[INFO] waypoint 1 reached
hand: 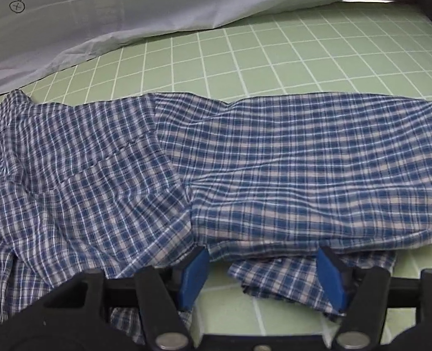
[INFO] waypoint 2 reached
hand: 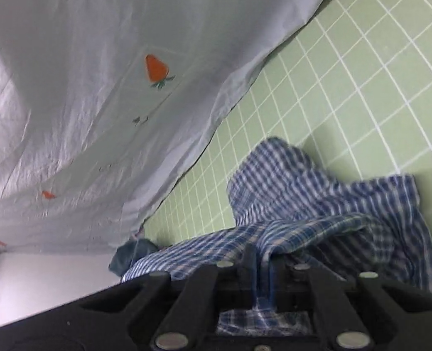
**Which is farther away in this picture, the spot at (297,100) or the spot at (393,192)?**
spot at (297,100)

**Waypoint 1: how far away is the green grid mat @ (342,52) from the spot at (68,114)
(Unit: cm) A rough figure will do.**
33

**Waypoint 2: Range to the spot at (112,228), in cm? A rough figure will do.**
91

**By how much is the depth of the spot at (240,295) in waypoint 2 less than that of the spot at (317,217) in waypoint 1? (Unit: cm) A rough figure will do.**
9

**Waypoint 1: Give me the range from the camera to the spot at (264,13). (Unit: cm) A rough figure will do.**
42

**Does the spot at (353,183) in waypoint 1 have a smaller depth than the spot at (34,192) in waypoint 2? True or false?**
True

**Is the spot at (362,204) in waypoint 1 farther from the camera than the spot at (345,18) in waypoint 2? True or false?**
False

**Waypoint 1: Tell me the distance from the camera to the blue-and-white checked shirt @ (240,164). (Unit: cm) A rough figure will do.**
24

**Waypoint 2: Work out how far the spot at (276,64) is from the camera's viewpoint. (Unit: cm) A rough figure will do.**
42

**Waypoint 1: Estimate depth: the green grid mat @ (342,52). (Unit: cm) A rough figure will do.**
34

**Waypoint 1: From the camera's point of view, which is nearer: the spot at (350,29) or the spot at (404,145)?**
spot at (404,145)

